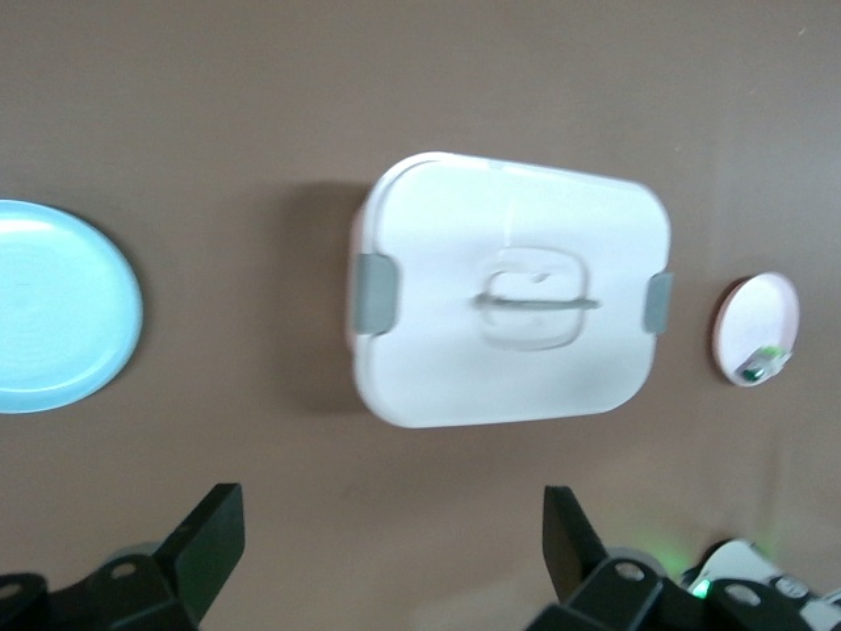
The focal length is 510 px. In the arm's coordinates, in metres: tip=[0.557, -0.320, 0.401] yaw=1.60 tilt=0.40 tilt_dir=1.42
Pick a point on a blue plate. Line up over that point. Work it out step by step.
Blue plate: at (71, 303)
Going straight down, the gripper lands at: (265, 327)
Error right in the image: about -0.168 m
Error up in the image: about 0.039 m
Image right, in the arm's axes = (cos(yaw), sin(yaw)) = (cos(1.60), sin(1.60)) = (-0.029, 1.000)
Image up, in the arm's axes = (-sin(yaw), cos(yaw)) = (-1.000, -0.029)
Move = error right * image right + error up * image up = -0.168 * (-0.029, 1.000) + 0.039 * (-1.000, -0.029) = (-0.034, -0.169) m
New position = tip + move = (0.557, -0.320) + (-0.034, -0.169) = (0.523, -0.489) m
Distance to move = sqrt((-0.034)^2 + (-0.169)^2) = 0.172 m
Lined up before the move (within 0.02 m)? 0.172 >= 0.02, so no
